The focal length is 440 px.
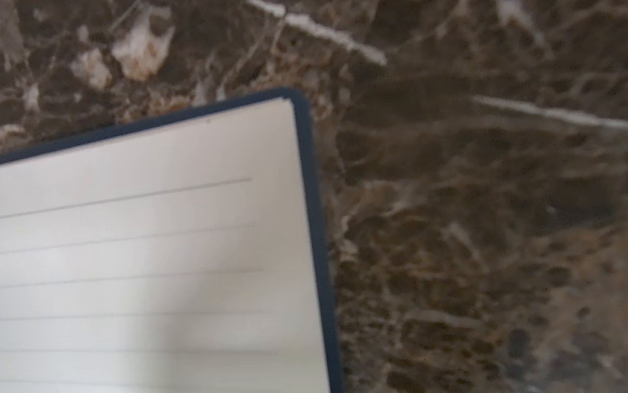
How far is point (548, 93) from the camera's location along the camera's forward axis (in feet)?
0.29

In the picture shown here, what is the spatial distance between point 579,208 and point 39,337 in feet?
0.42

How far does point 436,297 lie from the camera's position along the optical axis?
0.10 m

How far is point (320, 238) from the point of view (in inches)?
3.79

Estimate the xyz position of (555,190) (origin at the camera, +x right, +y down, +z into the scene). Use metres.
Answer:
(0.041, 0.000, 0.090)

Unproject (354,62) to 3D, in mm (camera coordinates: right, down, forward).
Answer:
(7, -24, 92)

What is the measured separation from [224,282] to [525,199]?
6.1 centimetres

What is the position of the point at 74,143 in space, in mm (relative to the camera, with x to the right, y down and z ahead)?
(-60, -13, 102)

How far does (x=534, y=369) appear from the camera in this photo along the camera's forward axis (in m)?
0.09

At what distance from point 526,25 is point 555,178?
0.083ft

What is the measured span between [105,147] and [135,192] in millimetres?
13

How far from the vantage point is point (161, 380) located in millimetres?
103

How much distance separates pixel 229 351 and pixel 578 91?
0.08 metres

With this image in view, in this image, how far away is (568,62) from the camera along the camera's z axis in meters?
0.09

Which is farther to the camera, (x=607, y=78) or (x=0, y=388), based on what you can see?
(x=0, y=388)

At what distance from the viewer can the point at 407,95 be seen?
92 mm

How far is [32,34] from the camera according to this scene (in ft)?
0.33

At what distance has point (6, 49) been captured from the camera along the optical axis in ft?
0.34

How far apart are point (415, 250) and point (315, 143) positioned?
29mm
